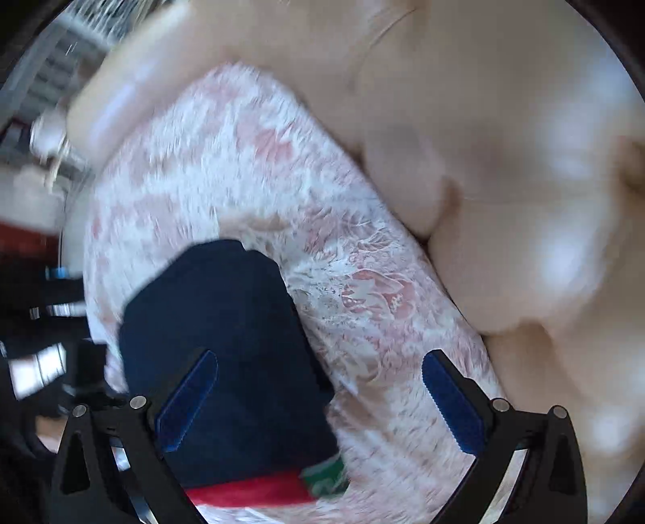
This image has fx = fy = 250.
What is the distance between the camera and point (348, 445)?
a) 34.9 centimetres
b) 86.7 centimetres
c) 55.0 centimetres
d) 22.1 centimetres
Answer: d
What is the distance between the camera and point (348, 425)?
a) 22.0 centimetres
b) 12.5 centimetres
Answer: a
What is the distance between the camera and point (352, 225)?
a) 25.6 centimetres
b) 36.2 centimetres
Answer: a
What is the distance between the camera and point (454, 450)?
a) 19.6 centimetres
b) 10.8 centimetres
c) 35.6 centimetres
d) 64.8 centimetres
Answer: a
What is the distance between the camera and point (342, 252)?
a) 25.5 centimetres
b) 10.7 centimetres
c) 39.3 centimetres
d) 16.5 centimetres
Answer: a
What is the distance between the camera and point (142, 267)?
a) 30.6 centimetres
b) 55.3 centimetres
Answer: a
